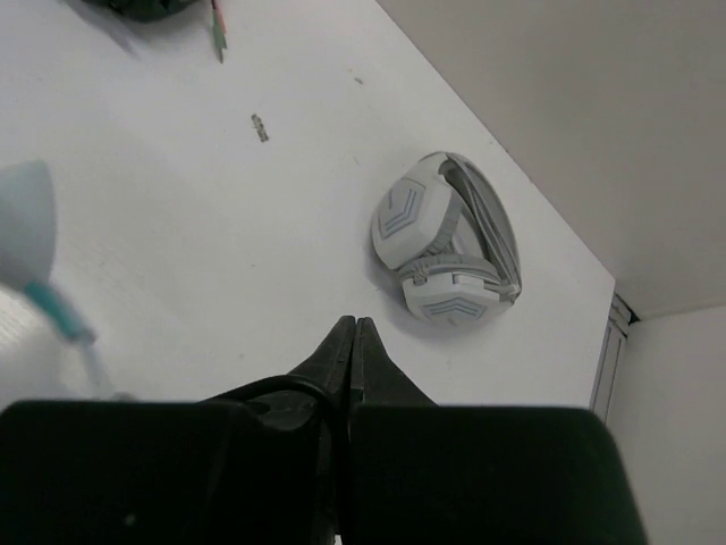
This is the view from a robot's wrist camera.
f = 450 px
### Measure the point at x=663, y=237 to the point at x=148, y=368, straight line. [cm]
About 69.5 centimetres.

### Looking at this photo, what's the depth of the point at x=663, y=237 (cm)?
About 65.8 centimetres.

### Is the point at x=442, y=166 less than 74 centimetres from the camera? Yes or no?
Yes.

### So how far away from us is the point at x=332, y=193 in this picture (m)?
About 0.477 metres.

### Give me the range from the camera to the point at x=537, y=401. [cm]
About 55.6 centimetres.

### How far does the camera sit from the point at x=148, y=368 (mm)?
About 332 millimetres.

